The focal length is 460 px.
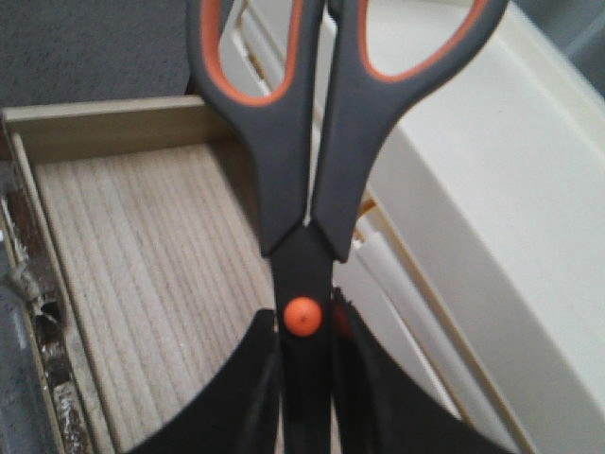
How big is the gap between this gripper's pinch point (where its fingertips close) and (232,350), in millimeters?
204

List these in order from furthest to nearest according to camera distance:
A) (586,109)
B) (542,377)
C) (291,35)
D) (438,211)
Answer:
(586,109), (438,211), (542,377), (291,35)

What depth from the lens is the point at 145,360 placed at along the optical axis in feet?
0.922

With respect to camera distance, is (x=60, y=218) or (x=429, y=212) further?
(x=60, y=218)

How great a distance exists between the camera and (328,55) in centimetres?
22.3

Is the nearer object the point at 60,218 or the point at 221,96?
the point at 221,96

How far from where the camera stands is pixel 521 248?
194 millimetres

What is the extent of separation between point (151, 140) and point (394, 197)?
215mm

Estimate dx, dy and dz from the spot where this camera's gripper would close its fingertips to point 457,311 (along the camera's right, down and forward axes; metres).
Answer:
(0.064, 0.009, 0.082)

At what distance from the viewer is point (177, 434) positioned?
2.59 inches

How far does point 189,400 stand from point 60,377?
0.086 meters

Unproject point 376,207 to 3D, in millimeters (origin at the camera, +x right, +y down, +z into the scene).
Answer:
(38, -4, 228)

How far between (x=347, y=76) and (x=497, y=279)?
0.416ft

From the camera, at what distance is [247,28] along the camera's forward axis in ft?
0.979

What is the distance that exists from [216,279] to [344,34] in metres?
0.260

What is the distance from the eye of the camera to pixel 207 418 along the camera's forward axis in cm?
7.0

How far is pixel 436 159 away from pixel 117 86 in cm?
43.9

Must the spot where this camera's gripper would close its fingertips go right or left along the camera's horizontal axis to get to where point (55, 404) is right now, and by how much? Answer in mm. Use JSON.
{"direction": "left", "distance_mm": 109}

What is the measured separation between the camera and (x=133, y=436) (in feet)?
0.852

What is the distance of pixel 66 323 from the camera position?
0.777ft

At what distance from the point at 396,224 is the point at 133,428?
0.184m

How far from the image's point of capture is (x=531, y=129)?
0.273 m

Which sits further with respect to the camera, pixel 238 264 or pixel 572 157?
pixel 238 264

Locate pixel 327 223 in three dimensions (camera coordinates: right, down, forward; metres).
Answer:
(0.006, 0.002, 0.095)

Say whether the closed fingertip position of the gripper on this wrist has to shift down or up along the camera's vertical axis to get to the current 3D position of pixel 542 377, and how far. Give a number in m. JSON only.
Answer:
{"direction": "down", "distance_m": 0.028}

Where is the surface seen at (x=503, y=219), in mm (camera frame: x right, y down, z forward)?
(87, 2, 201)

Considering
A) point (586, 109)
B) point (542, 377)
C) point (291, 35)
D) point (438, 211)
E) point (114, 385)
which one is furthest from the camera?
point (586, 109)
